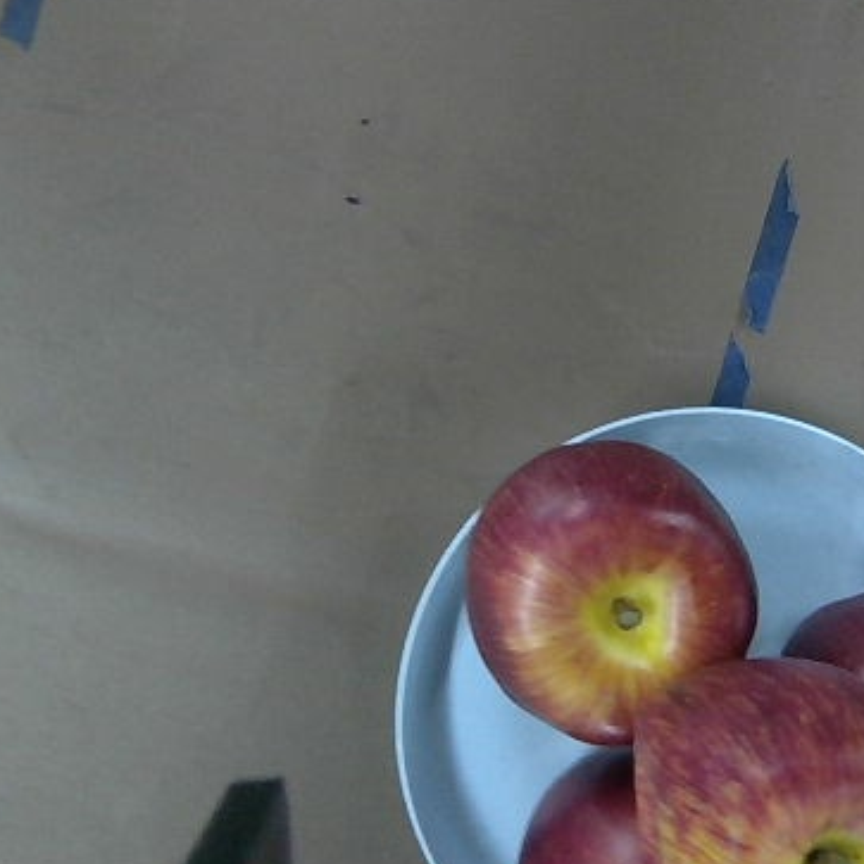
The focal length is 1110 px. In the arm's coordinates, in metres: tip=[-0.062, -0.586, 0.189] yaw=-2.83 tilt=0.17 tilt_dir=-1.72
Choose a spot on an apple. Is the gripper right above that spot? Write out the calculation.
Apple: pixel (610, 581)
Where the gripper would land: (560, 665)
Gap right in the picture ≈ 0.013 m
Gap up in the picture ≈ 0.020 m
Picture right, in the arm's axes = (cos(yaw), sin(yaw)) = (cos(-2.83), sin(-2.83)) = (-0.952, -0.307)
Picture up, in the arm's axes = (-sin(yaw), cos(yaw)) = (0.307, -0.952)
Move = gap right · picture right + gap up · picture up = 0.013 · (-0.952, -0.307) + 0.020 · (0.307, -0.952) = (-0.006, -0.023) m
Goal = tip + move = (-0.062, -0.586) + (-0.006, -0.023) = (-0.068, -0.609) m
Length of the move = √((-0.006)² + (-0.023)²) = 0.024 m
Lined up (within 0.02 m)? 0.024 ≥ 0.02, so no
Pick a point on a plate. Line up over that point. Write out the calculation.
Plate: pixel (831, 522)
Where the gripper would land: (560, 665)
Gap right in the picture ≈ 0.088 m
Gap up in the picture ≈ 0.028 m
Picture right, in the arm's axes = (cos(yaw), sin(yaw)) = (cos(-2.83), sin(-2.83)) = (-0.952, -0.307)
Picture up, in the arm's axes = (-sin(yaw), cos(yaw)) = (0.307, -0.952)
Move = gap right · picture right + gap up · picture up = 0.088 · (-0.952, -0.307) + 0.028 · (0.307, -0.952) = (-0.075, -0.054) m
Goal = tip + move = (-0.062, -0.586) + (-0.075, -0.054) = (-0.137, -0.640) m
Length of the move = √((-0.075)² + (-0.054)²) = 0.092 m
Lined up before moving (within 0.02 m)? 0.092 ≥ 0.02, so no
